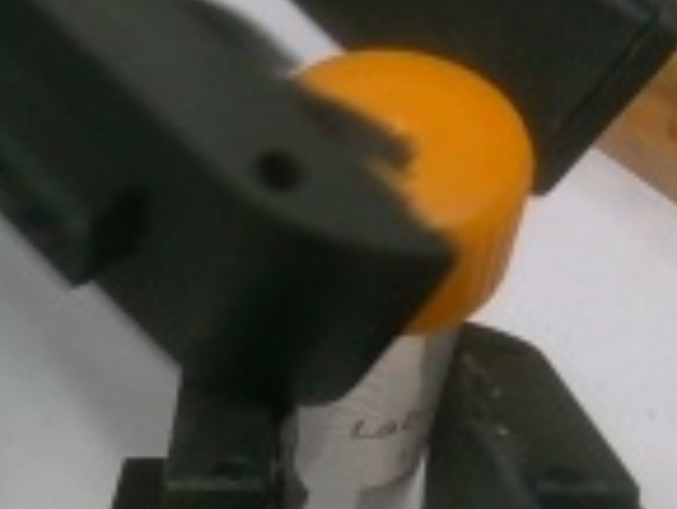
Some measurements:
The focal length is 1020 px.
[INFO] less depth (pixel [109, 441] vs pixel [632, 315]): pixel [109, 441]
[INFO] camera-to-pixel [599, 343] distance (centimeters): 30
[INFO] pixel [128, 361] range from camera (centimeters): 28
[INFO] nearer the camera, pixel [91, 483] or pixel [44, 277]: pixel [91, 483]
